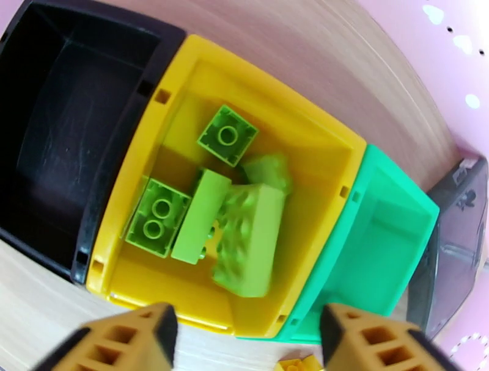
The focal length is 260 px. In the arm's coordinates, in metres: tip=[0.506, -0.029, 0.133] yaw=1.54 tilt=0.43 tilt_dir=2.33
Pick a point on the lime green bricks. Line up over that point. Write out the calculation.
Lime green bricks: pixel (245, 238)
Going straight down, the gripper lands at: (209, 241)
Gap right in the picture ≈ 0.017 m
Gap up in the picture ≈ 0.010 m
Picture right, in the arm's axes = (cos(yaw), sin(yaw)) = (cos(1.54), sin(1.54)) = (0.031, 1.000)
Picture up, in the arm's axes = (-sin(yaw), cos(yaw)) = (-1.000, 0.031)
Move = gap right * picture right + gap up * picture up = 0.017 * (0.031, 1.000) + 0.010 * (-1.000, 0.031) = (-0.009, 0.017) m
New position = tip + move = (0.506, -0.029) + (-0.009, 0.017) = (0.497, -0.012) m
Distance to move = sqrt((-0.009)^2 + 0.017^2) = 0.019 m
Lined up before moving (within 0.02 m)? 0.019 < 0.02, so yes
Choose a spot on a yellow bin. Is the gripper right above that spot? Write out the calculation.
Yellow bin: pixel (312, 158)
Going straight down, the gripper lands at: (209, 241)
Gap right in the picture ≈ 0.073 m
Gap up in the picture ≈ 0.055 m
Picture right, in the arm's axes = (cos(yaw), sin(yaw)) = (cos(1.54), sin(1.54)) = (0.031, 1.000)
Picture up, in the arm's axes = (-sin(yaw), cos(yaw)) = (-1.000, 0.031)
Move = gap right * picture right + gap up * picture up = 0.073 * (0.031, 1.000) + 0.055 * (-1.000, 0.031) = (-0.053, 0.075) m
New position = tip + move = (0.506, -0.029) + (-0.053, 0.075) = (0.453, 0.046) m
Distance to move = sqrt((-0.053)^2 + 0.075^2) = 0.092 m
Lined up (within 0.02 m)? 0.092 >= 0.02, so no
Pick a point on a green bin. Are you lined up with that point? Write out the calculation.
Green bin: pixel (390, 226)
Going straight down, the gripper lands at: (209, 241)
Gap right in the picture ≈ 0.177 m
Gap up in the picture ≈ -0.011 m (measured in the arm's xy plane; from this camera angle, the point appears above the landing spot)
Picture right, in the arm's axes = (cos(yaw), sin(yaw)) = (cos(1.54), sin(1.54)) = (0.031, 1.000)
Picture up, in the arm's axes = (-sin(yaw), cos(yaw)) = (-1.000, 0.031)
Move = gap right * picture right + gap up * picture up = 0.177 * (0.031, 1.000) + (-0.011) * (-1.000, 0.031) = (0.016, 0.177) m
New position = tip + move = (0.506, -0.029) + (0.016, 0.177) = (0.522, 0.148) m
Distance to move = sqrt(0.016^2 + 0.177^2) = 0.178 m
Lined up (within 0.02 m)? 0.178 >= 0.02, so no
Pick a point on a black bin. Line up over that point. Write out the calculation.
Black bin: pixel (67, 122)
Going straight down, the gripper lands at: (209, 241)
Gap right in the picture ≈ -0.109 m
Gap up in the picture ≈ 0.088 m
Picture right, in the arm's axes = (cos(yaw), sin(yaw)) = (cos(1.54), sin(1.54)) = (0.031, 1.000)
Picture up, in the arm's axes = (-sin(yaw), cos(yaw)) = (-1.000, 0.031)
Move = gap right * picture right + gap up * picture up = -0.109 * (0.031, 1.000) + 0.088 * (-1.000, 0.031) = (-0.091, -0.106) m
New position = tip + move = (0.506, -0.029) + (-0.091, -0.106) = (0.415, -0.135) m
Distance to move = sqrt((-0.091)^2 + (-0.106)^2) = 0.140 m
Lined up before moving (within 0.02 m)? 0.140 >= 0.02, so no
